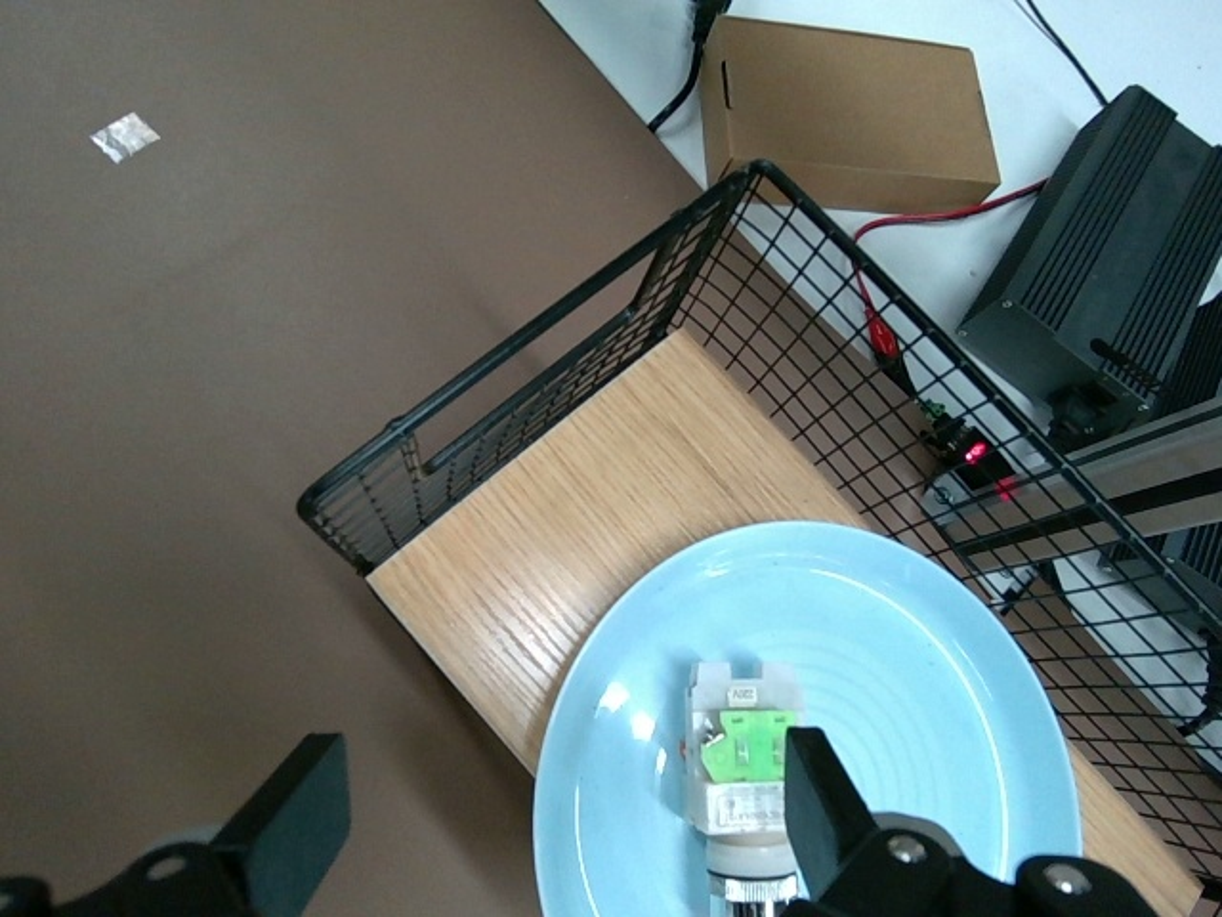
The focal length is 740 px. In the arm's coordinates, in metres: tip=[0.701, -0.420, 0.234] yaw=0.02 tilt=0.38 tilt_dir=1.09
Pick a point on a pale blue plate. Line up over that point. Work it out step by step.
Pale blue plate: at (927, 698)
Where the gripper would land: (545, 722)
Error right in the image ≈ 0.139 m
Error up in the image ≈ 0.001 m
Image right, in the arm's axes = (cos(yaw), sin(yaw)) = (cos(0.02), sin(0.02)) = (1.000, 0.020)
Image up, in the arm's axes = (-sin(yaw), cos(yaw)) = (-0.020, 1.000)
Move = error right × image right + error up × image up = 0.139 × (1.000, 0.020) + 0.001 × (-0.020, 1.000) = (0.139, 0.004) m
Goal = tip + move = (0.701, -0.420) + (0.139, 0.004) = (0.840, -0.416) m
Length of the move = √(0.139² + 0.004²) = 0.139 m
Lined up before the move (within 0.02 m)? 0.139 ≥ 0.02, so no
